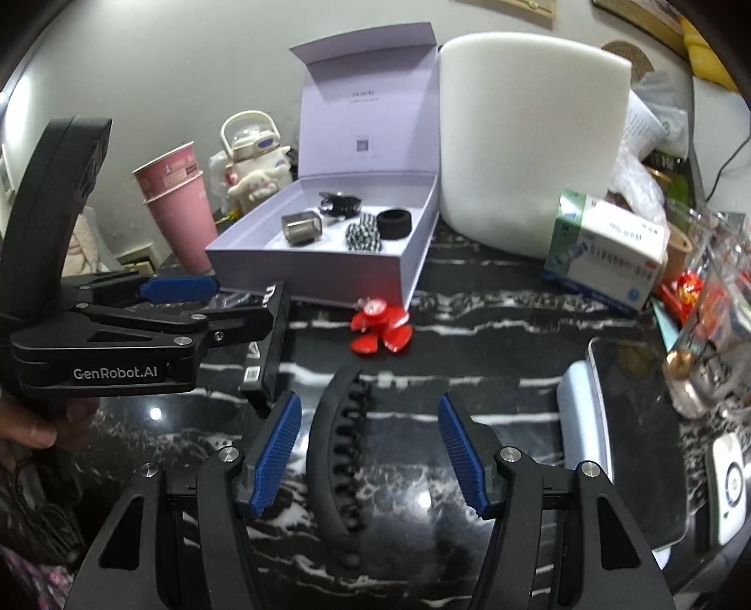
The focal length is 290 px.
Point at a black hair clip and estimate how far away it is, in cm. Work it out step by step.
Pixel: (334, 204)
Endpoints: (319, 204), (361, 207)
Size in pixels = sqrt((361 - 319)^2 + (207 - 204)^2) = 42 px
True size: about 5.9 cm
Depth = focal length * true size / size in pixels = 290 * 5.9 / 42 = 40.7 cm
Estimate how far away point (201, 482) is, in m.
0.061
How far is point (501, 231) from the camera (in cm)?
29.0
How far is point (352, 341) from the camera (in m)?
0.233
